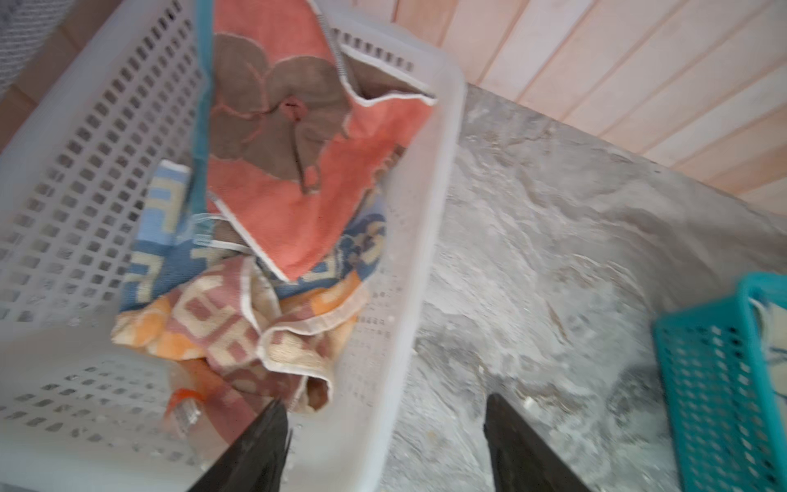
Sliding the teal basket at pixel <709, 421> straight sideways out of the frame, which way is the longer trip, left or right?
left
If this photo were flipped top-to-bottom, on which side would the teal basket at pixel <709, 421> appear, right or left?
right
